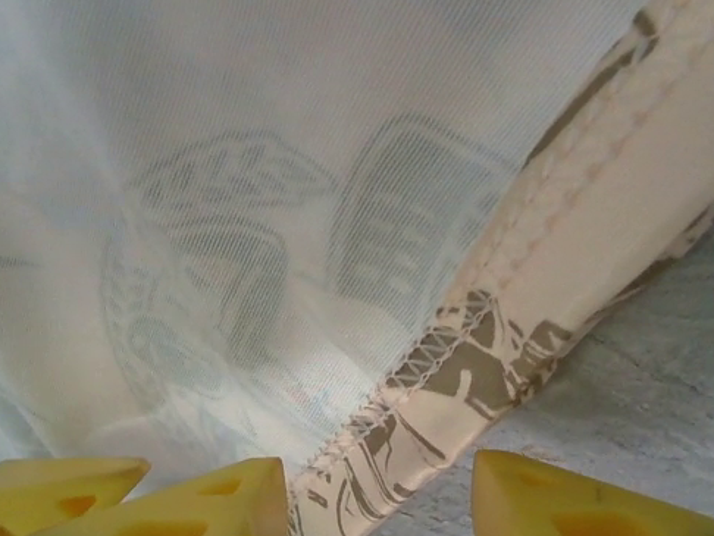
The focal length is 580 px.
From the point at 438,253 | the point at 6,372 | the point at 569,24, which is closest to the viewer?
the point at 569,24

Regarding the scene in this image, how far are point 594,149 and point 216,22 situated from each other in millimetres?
54

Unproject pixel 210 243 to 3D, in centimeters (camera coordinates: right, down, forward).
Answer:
(-2.6, -0.5, 10.5)

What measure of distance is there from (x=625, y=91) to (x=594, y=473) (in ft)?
0.224

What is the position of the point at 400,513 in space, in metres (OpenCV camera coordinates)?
(0.010, 0.056, 0.129)

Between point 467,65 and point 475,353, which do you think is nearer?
point 467,65

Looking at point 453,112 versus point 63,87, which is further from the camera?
point 63,87

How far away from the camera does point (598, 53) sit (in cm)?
6.5

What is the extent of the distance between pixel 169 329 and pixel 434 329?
60 mm

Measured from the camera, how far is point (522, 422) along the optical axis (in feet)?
0.331

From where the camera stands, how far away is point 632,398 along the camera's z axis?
0.090m

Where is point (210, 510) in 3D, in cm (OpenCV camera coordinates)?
(-1.8, 3.1, 7.3)

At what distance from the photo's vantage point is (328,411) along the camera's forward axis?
4.66 inches

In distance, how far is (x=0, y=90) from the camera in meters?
0.104

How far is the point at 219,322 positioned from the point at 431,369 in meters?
0.044

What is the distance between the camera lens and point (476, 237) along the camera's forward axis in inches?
3.32

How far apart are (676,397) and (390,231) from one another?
0.051 meters

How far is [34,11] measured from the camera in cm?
9.2

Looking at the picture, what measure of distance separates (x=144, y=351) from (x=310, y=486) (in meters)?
0.049

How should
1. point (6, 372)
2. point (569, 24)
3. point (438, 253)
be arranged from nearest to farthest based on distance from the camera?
point (569, 24) < point (438, 253) < point (6, 372)

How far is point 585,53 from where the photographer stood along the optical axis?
0.066 metres

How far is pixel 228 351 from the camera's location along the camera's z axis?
12.0 centimetres

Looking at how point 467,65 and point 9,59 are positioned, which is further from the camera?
point 9,59
